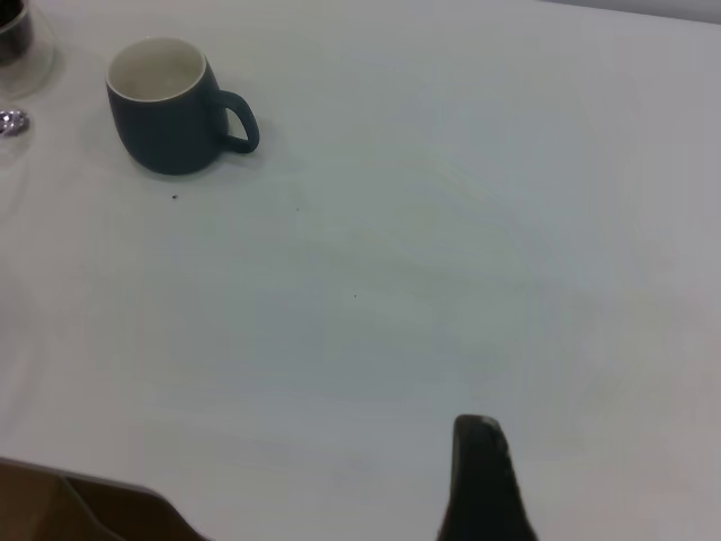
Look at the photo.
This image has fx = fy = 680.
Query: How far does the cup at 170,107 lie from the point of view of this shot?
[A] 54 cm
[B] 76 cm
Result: [A]
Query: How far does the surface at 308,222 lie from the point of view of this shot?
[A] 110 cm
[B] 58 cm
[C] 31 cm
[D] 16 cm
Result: [B]
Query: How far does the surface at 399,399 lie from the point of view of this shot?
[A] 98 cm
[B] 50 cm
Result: [B]
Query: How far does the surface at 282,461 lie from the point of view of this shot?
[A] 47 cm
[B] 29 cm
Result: [A]
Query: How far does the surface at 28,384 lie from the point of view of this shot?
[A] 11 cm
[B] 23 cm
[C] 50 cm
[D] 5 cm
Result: [C]
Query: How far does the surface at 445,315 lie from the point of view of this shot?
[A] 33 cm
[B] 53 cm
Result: [B]
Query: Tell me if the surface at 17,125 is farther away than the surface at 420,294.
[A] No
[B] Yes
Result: [B]
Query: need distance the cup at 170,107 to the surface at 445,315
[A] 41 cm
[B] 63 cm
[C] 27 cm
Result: [C]
